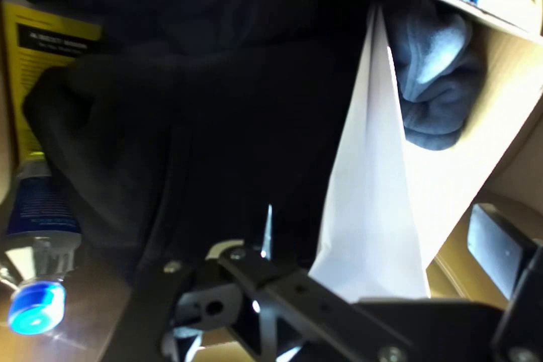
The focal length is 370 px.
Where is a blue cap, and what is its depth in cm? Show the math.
Position in the image: (37, 308)
Edge pixels: (36, 281), (36, 334)
Size in the image = 334 - 281 = 53 px
Physical size ~ 3.8 cm
Distance = focal length * physical size / size in the image = 370 * 3.8 / 53 = 26.5 cm
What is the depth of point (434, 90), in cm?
31.8
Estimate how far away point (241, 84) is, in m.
0.262
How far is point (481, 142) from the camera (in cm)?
34.0
